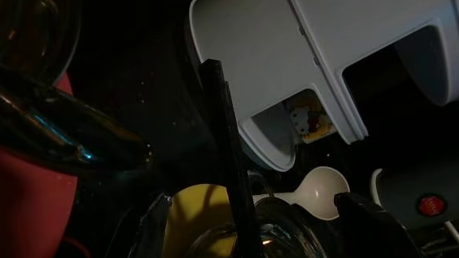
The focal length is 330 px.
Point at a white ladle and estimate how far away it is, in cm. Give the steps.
Position in the image: (323, 182)
Endpoints: (305, 208), (325, 166)
Size in the image = sqrt((325 - 305)^2 + (208 - 166)^2) = 47 px
Real size: about 6.7 cm
Distance from the camera = focal length * real size / size in the image = 330 * 6.7 / 47 = 47.0 cm
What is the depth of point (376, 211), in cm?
8.6
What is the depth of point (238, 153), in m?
0.119
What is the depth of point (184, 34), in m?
0.327
